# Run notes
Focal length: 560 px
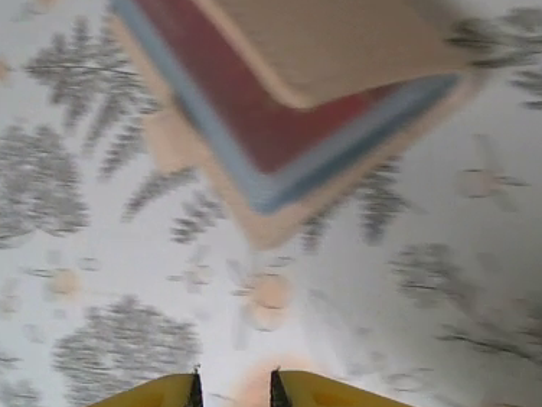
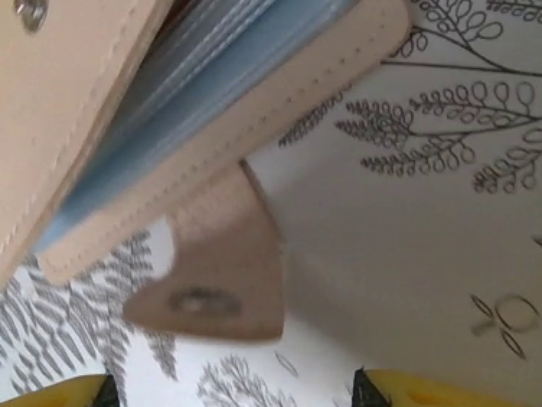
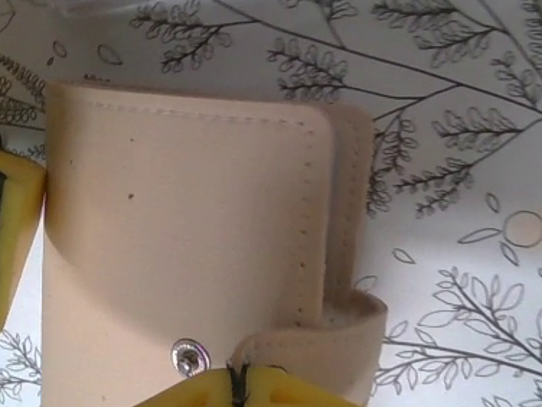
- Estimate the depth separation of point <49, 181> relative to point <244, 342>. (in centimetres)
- by 3.1 cm
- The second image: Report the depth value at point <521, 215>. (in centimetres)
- That's 8.8 cm.
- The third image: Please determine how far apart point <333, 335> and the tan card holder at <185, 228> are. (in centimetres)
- Somewhere around 3.3 cm.
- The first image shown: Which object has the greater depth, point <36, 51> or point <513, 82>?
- I'd go with point <36, 51>.
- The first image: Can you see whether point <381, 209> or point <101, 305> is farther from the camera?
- Point <101, 305> is farther.
